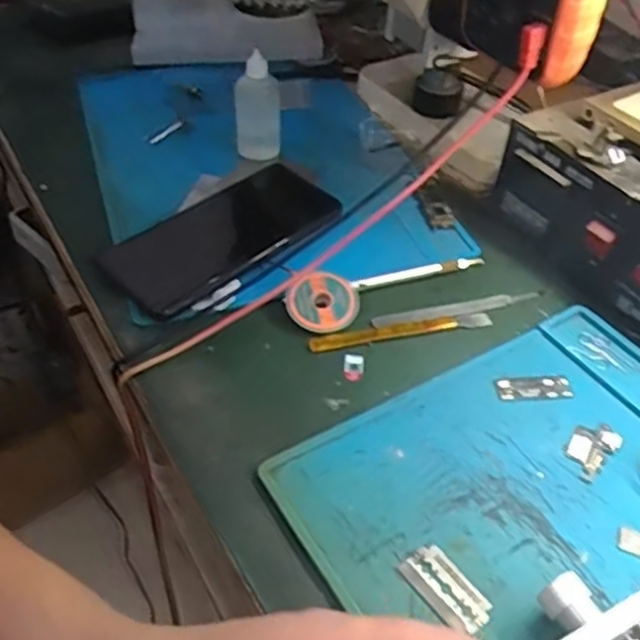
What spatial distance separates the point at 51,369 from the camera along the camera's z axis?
4.036ft

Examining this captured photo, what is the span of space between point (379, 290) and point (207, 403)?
5.38 inches

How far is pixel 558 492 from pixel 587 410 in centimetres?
5.9

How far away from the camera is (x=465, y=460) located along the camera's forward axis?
370 mm

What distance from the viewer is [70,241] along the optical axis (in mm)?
505

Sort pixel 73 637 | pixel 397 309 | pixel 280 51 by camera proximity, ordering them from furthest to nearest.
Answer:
pixel 280 51, pixel 397 309, pixel 73 637

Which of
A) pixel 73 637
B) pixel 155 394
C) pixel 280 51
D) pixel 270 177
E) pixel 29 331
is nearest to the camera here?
pixel 73 637

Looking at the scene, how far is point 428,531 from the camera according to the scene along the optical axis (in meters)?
0.342

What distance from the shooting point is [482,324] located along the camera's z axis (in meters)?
0.447

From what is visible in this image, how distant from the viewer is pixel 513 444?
0.380 m

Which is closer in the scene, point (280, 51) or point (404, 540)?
point (404, 540)

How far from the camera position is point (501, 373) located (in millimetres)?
417

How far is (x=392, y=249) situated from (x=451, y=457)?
179 millimetres

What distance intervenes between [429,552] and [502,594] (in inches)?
1.45

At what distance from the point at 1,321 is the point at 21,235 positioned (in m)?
0.553

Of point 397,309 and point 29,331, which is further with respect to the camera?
point 29,331

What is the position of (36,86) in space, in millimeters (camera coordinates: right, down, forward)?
(-302, -248, 734)

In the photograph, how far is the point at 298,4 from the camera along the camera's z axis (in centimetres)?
42.9

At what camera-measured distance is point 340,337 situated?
16.81 inches

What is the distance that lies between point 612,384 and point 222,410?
0.753 ft

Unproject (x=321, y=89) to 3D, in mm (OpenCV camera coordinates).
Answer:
(2, -204, 609)

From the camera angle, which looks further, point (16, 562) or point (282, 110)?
point (282, 110)

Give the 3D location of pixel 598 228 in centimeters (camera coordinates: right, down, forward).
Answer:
(17.3, -5.7, 42.7)
